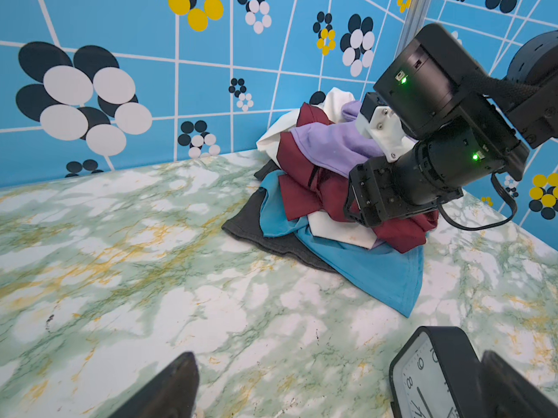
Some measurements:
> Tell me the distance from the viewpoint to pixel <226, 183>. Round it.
approx. 57 cm
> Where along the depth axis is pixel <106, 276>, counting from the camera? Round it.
approx. 40 cm
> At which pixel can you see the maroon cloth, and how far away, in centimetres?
<308, 186>, 47 cm
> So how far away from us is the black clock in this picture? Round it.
approx. 24 cm
